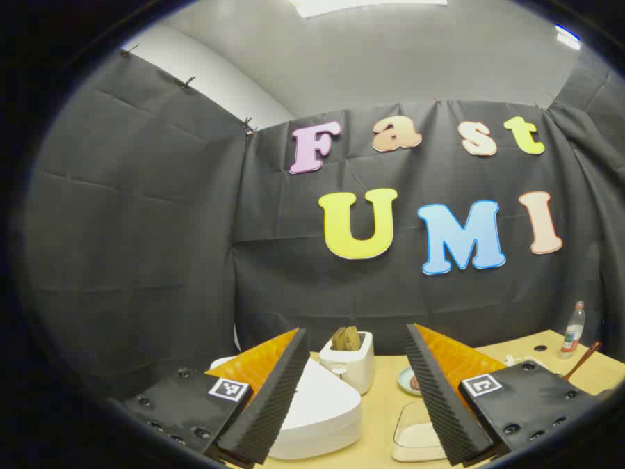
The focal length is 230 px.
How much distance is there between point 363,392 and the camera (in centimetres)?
45.0

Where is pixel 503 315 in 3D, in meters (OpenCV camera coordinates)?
(0.723, 0.373, 0.566)

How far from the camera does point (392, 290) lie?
2.650 ft

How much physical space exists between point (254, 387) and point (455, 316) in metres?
0.87

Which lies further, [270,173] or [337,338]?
[270,173]

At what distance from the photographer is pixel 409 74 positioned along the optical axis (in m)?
1.72

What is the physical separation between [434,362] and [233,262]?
119.5 cm

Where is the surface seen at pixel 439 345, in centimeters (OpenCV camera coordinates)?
(7.0, 7.4, 9.7)

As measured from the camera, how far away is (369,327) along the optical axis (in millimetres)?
813

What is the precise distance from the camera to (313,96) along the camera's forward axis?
248.8 cm

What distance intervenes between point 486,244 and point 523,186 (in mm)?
367

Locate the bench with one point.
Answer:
[385,403]

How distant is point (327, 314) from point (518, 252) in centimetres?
86.2

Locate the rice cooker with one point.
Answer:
(319, 414)

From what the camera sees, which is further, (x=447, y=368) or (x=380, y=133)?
(x=380, y=133)

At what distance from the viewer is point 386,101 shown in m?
2.37

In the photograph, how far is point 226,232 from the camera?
1.18 m

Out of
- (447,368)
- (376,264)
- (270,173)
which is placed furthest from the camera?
(270,173)

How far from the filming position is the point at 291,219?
1061 mm
